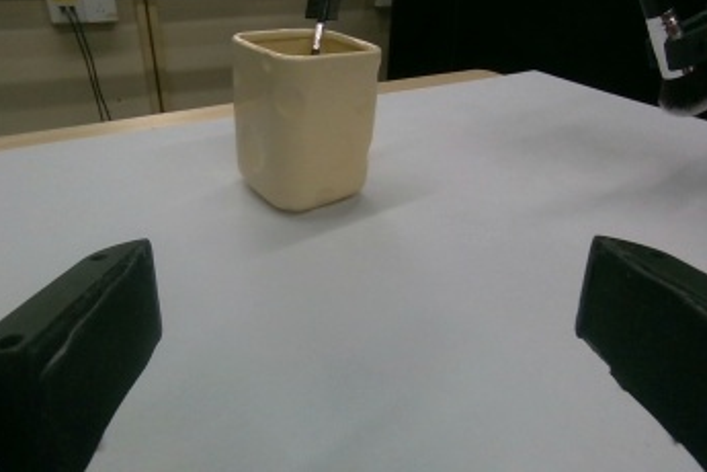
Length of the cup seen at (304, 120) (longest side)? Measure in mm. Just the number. 135
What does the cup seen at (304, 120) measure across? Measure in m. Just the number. 0.095
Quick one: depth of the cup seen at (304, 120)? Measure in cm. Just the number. 27.4
